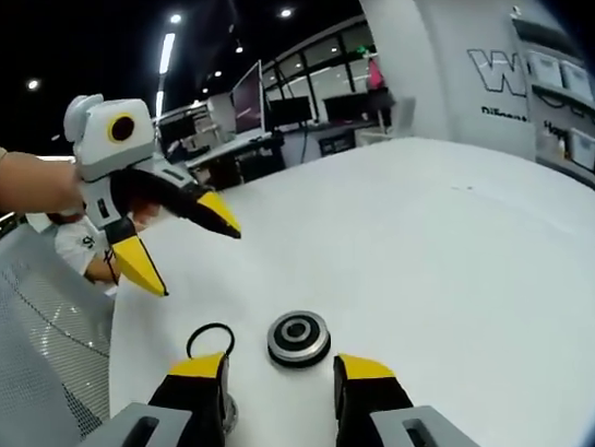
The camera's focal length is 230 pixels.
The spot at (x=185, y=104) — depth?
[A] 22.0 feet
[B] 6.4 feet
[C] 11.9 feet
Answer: C
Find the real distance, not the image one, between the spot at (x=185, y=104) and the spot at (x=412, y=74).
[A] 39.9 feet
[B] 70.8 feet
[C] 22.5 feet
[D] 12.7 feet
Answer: D
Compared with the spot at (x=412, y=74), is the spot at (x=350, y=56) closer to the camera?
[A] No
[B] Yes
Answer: A
